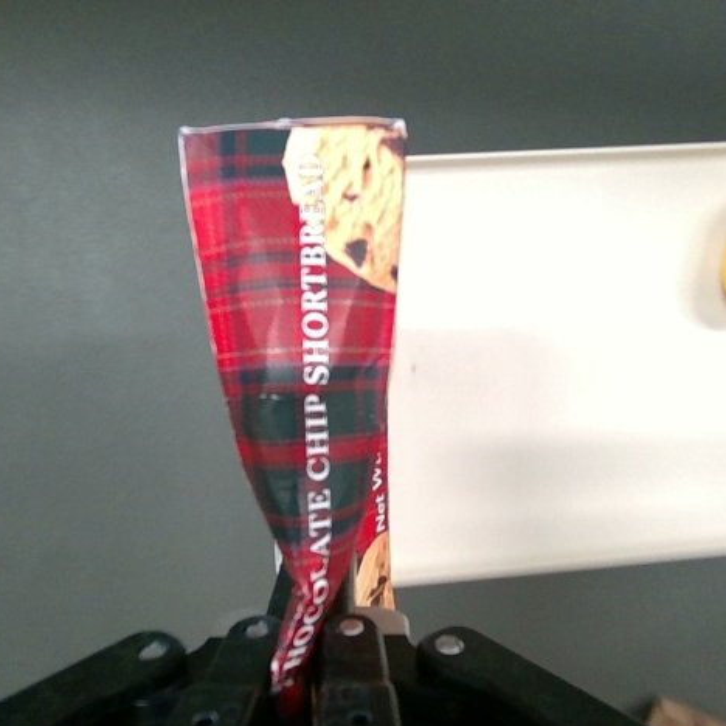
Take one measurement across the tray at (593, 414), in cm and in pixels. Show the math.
True size ≈ 27.3 cm
Opposite edges: (611, 149), (630, 561)
Size in the image = sqrt((630 - 611)^2 + (561 - 149)^2) = 412 px
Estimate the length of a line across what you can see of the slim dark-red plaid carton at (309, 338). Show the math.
True size ≈ 8.4 cm
Opposite edges: (291, 120), (331, 603)
Size in the image = sqrt((331 - 291)^2 + (603 - 120)^2) = 485 px
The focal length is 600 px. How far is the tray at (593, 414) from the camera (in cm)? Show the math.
Depth = focal length * true size / size in the image = 600 * 27.3 / 412 = 39.8 cm
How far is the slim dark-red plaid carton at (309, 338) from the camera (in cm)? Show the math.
Depth = focal length * true size / size in the image = 600 * 8.4 / 485 = 10.4 cm
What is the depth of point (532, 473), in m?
0.397
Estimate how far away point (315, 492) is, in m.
0.102
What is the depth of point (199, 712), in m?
0.086
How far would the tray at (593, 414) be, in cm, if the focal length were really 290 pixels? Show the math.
Depth = focal length * true size / size in the image = 290 * 27.3 / 412 = 19.2 cm
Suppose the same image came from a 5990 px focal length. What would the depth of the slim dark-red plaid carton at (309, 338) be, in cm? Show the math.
Depth = focal length * true size / size in the image = 5990 * 8.4 / 485 = 103.7 cm
